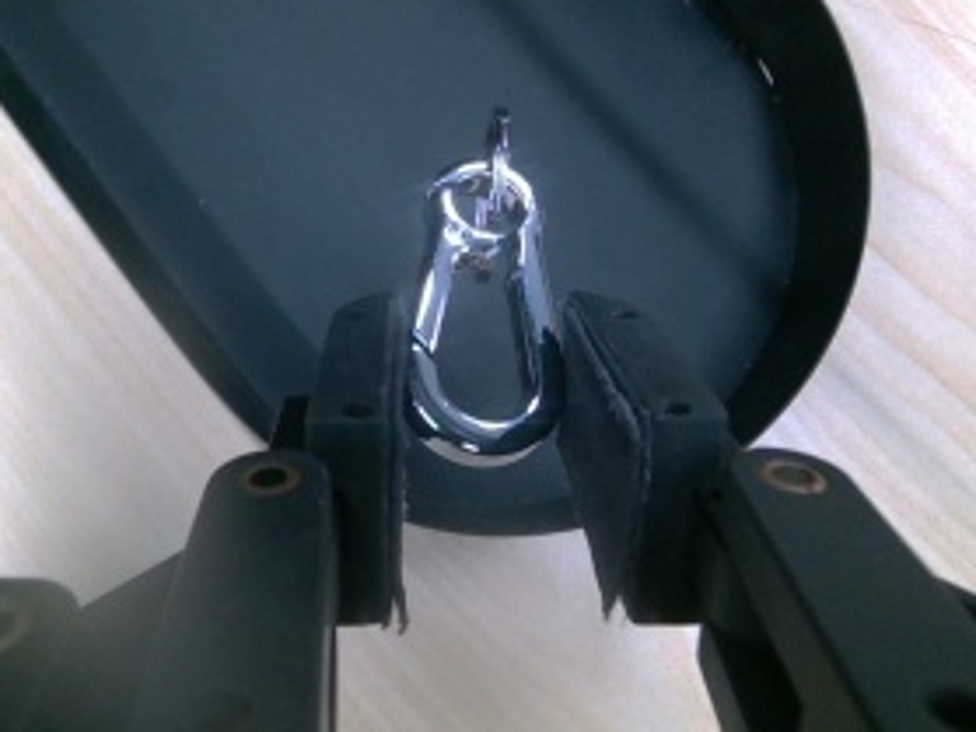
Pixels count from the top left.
Looking through the camera, the black oval tray is about 192 millimeters away.
The chrome carabiner clip measures 19 millimeters across.
Measured point to point, the black oval tray at pixel (250, 54) and the chrome carabiner clip at pixel (484, 246) are 107 millimeters apart.
The distance from the camera to the chrome carabiner clip is 116 millimeters.
